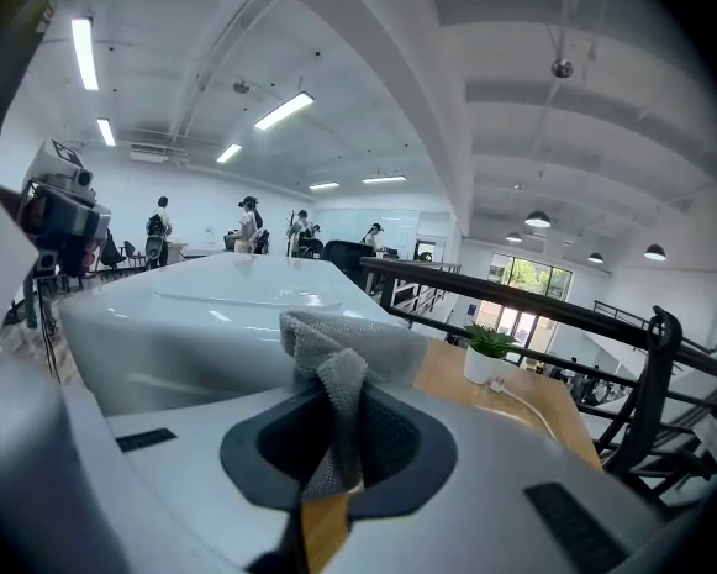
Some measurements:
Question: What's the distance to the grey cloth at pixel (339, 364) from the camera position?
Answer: ~92mm

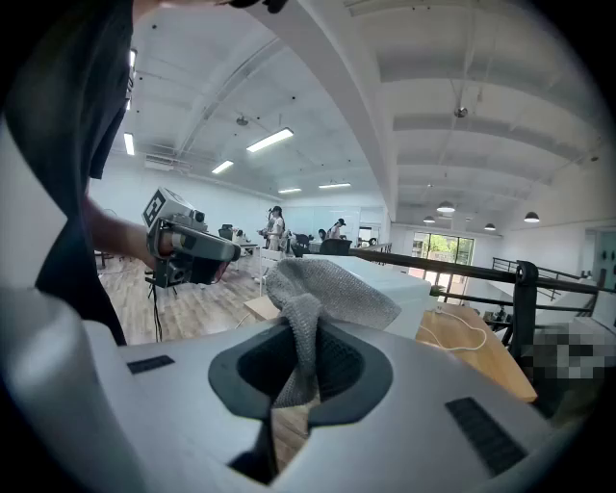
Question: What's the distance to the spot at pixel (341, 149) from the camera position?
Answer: ~3753mm

